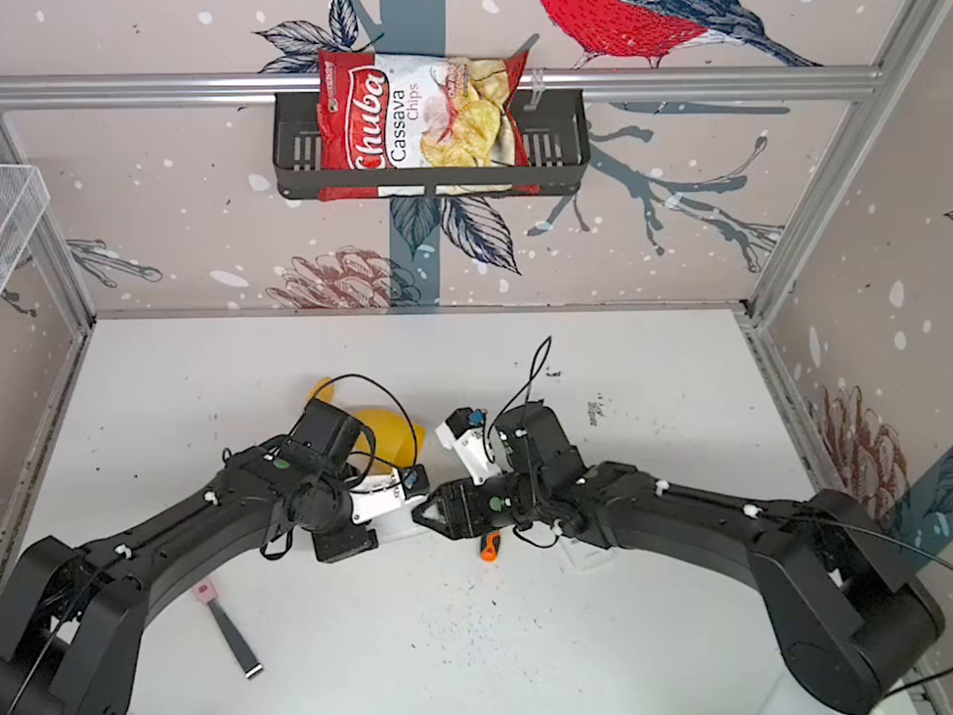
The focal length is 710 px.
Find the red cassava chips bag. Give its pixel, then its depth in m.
(387, 121), 0.884 m
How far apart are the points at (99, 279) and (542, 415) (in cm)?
84.2
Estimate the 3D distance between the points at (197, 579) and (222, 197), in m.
0.720
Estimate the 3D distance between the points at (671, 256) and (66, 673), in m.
1.095
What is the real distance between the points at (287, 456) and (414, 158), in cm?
42.0
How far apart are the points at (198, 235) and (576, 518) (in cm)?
77.5
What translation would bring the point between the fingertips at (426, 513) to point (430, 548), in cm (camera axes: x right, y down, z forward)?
0.8, 5.8, 5.3
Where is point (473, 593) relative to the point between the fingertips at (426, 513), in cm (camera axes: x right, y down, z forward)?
6.1, 10.6, 1.6
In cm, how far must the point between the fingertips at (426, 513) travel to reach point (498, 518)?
12.4
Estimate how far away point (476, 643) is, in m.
0.871
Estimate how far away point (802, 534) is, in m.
0.523
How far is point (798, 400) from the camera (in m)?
1.170
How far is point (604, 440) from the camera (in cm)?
107.3
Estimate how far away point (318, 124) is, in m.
0.907
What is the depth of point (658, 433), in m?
1.071
